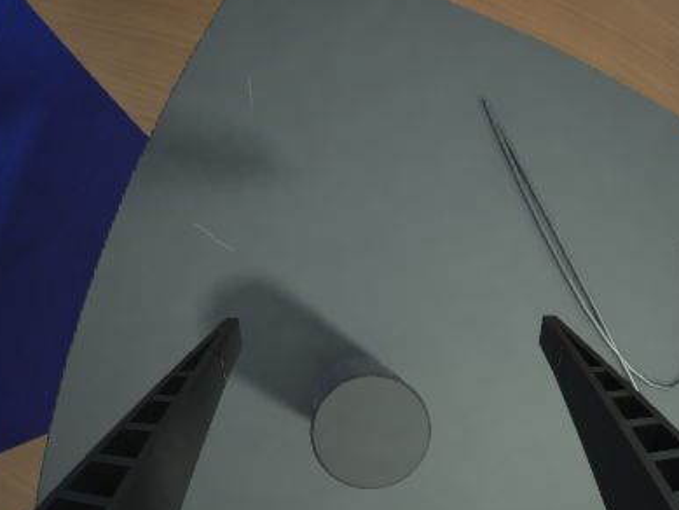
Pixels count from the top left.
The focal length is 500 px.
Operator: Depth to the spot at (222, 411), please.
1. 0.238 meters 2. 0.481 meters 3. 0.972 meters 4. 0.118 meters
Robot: 1
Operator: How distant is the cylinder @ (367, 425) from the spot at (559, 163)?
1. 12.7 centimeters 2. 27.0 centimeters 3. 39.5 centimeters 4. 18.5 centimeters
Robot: 4
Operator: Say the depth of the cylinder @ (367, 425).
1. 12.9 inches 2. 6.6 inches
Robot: 2
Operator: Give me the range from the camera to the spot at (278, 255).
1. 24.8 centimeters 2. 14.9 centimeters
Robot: 1
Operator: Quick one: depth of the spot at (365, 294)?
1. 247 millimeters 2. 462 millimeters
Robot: 1
